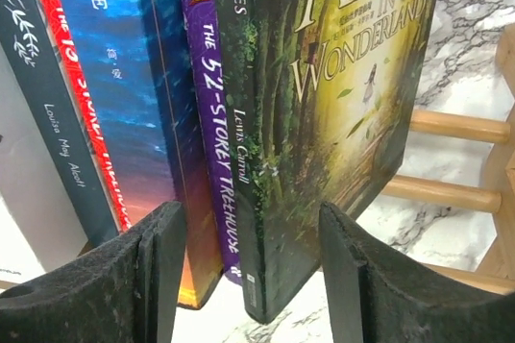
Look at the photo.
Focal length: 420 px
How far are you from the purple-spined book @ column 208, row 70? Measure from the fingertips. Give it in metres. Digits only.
0.053

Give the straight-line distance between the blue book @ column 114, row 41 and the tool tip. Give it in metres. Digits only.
0.072

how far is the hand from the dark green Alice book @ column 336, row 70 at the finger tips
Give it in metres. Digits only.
0.058

